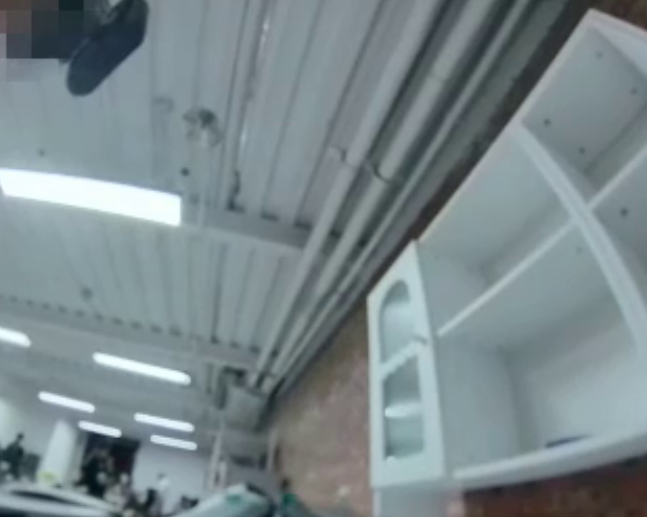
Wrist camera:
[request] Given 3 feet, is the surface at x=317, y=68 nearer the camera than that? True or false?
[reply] False.
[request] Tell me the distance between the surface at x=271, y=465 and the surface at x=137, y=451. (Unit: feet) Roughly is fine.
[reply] 10 feet.
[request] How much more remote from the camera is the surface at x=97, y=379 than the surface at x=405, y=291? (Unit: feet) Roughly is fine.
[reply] 10 feet.
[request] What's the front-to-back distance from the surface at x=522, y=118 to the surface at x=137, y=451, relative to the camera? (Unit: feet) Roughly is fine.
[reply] 11 feet.
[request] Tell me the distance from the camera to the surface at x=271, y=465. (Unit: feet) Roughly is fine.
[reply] 9 feet.
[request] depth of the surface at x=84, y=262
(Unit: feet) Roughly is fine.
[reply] 8 feet.
